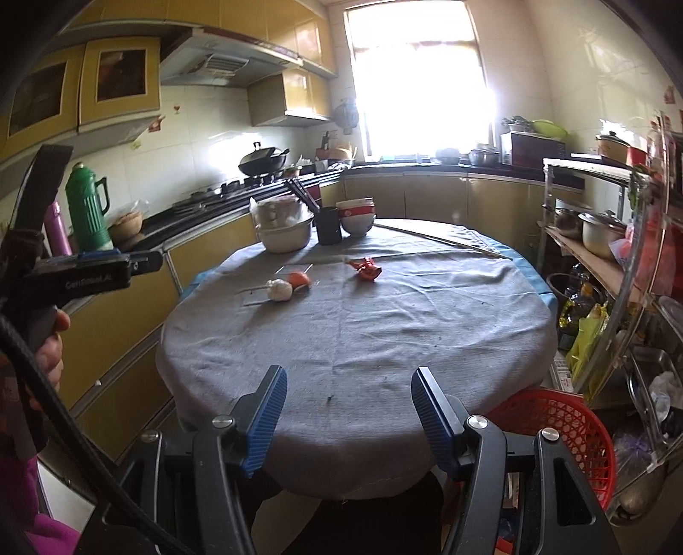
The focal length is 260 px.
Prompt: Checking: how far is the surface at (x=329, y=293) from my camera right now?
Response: I'd estimate 50.8 cm.

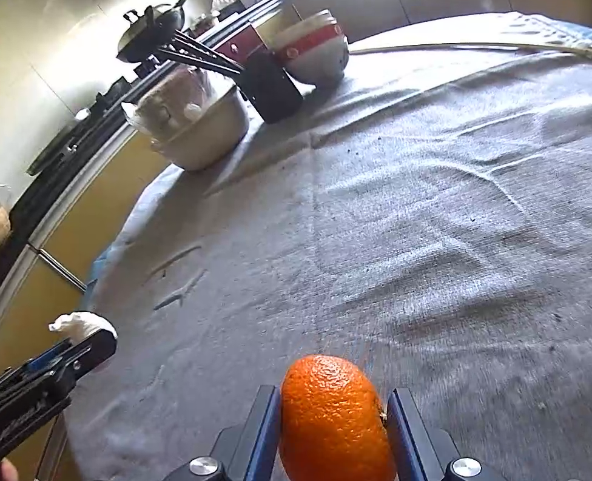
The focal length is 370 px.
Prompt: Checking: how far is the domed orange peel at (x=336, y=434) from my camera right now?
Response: I'd estimate 9.4 cm.

